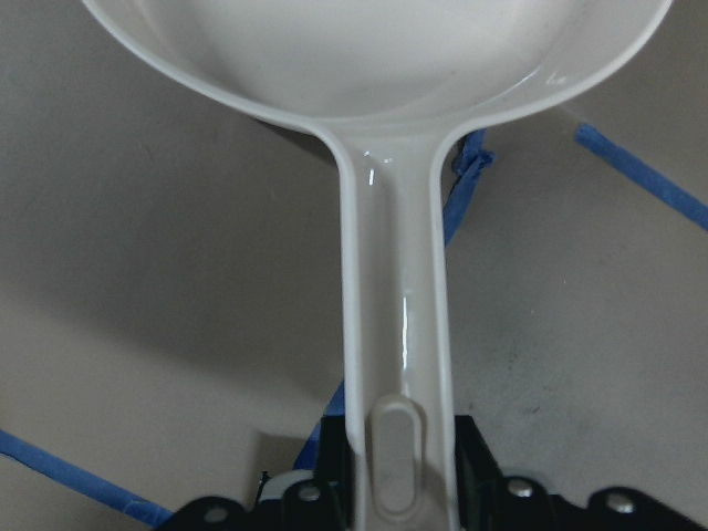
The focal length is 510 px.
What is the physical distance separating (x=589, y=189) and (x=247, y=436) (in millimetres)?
189

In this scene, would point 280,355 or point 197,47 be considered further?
point 280,355

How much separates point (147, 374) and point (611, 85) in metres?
0.240

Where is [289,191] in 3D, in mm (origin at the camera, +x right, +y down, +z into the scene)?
(-29, -32, 218)

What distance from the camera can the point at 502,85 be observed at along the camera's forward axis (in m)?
0.204

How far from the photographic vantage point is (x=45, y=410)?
0.214 metres

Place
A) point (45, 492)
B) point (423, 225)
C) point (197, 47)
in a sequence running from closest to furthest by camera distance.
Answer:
point (423, 225)
point (197, 47)
point (45, 492)

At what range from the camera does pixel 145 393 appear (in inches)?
8.60

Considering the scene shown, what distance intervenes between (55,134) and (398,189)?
14.6 cm

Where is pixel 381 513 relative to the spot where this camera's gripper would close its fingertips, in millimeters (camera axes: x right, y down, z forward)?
(-6, 5, -29)

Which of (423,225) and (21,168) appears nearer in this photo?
(423,225)

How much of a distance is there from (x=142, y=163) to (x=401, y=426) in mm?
150

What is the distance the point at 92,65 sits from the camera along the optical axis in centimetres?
20.5

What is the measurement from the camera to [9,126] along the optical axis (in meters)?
0.203

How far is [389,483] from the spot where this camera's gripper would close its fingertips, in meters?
0.028

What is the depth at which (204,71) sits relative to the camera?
195mm

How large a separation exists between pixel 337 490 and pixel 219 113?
0.520 feet

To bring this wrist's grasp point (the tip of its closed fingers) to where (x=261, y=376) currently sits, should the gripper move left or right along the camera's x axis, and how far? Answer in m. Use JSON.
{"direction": "left", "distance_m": 0.054}

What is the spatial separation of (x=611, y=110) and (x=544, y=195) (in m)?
0.049

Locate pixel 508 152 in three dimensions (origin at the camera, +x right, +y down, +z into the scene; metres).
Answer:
(0.067, -0.051, 0.228)

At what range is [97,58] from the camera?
20.5cm

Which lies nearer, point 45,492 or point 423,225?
point 423,225

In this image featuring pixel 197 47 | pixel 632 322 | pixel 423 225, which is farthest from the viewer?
pixel 632 322

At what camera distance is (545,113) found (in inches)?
9.00

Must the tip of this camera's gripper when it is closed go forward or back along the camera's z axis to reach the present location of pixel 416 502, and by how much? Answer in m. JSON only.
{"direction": "back", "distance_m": 0.028}

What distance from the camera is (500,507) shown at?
0.106 meters

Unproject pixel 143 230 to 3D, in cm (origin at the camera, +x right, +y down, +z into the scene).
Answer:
(-8.9, -1.5, 21.3)
